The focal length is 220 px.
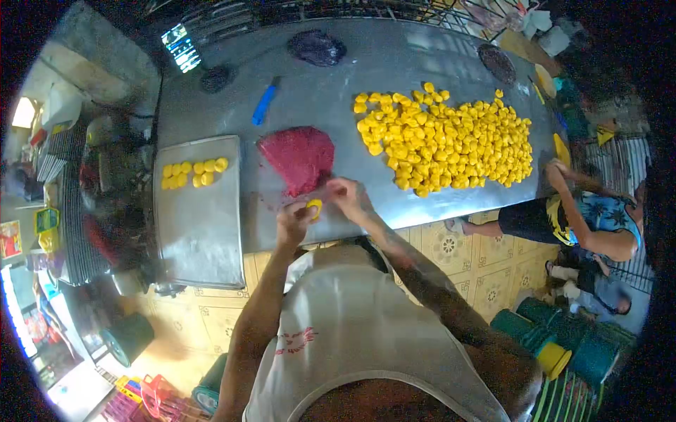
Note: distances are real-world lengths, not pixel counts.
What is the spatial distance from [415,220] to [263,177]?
47.0cm

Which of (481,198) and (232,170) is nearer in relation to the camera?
(232,170)

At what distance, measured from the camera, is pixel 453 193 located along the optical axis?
1.972 feet

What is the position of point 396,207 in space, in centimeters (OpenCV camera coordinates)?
(19.9, -2.2, 62.0)

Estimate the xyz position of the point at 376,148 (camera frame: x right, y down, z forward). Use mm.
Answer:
(136, -189, 590)

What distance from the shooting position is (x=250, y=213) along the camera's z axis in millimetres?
589

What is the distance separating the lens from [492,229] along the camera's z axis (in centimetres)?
140.6

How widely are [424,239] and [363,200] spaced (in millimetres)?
1111

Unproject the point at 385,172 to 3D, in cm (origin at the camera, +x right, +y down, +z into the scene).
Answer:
(16.3, -12.1, 59.9)

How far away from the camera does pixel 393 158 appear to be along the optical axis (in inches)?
23.13

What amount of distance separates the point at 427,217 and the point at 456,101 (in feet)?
1.369

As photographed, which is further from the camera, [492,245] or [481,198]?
[492,245]

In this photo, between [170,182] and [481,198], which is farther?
[481,198]

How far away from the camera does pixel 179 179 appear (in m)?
0.531

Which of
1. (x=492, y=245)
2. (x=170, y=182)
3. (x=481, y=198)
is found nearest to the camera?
(x=170, y=182)

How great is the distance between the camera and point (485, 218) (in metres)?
1.394

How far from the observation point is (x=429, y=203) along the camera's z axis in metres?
0.612

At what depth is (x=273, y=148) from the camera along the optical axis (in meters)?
0.572

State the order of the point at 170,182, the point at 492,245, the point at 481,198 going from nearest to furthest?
the point at 170,182
the point at 481,198
the point at 492,245

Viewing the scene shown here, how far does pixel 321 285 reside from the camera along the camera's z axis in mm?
385

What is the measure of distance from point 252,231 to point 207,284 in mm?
251

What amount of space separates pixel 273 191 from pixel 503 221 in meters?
1.178

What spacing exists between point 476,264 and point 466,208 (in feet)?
3.720
